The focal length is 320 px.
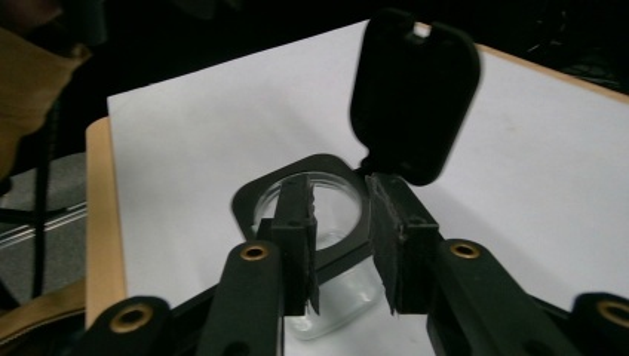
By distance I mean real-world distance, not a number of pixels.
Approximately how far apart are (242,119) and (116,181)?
0.153 meters

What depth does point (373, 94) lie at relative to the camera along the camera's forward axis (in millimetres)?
173

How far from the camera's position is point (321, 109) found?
391 millimetres

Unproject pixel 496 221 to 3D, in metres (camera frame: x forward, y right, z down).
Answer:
(0.250, 0.143, 0.033)

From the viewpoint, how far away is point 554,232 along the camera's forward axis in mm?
237

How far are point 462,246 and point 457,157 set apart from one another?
10.27 inches

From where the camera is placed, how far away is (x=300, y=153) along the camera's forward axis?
0.337 metres

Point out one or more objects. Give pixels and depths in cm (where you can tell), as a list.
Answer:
- lid (414, 92): 15.4 cm
- jar (327, 245)

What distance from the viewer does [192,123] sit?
1.301 feet

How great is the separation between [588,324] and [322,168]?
0.151 meters

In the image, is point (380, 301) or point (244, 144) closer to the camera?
point (380, 301)

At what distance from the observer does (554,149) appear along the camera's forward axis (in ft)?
0.980

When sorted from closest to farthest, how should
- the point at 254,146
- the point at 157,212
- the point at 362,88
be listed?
1. the point at 362,88
2. the point at 157,212
3. the point at 254,146

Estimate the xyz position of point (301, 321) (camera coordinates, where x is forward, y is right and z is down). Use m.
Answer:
(0.212, -0.007, 0.094)

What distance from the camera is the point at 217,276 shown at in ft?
0.802

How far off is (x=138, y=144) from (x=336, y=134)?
0.759 ft

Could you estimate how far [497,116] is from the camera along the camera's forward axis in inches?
13.51

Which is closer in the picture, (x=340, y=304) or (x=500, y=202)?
(x=340, y=304)
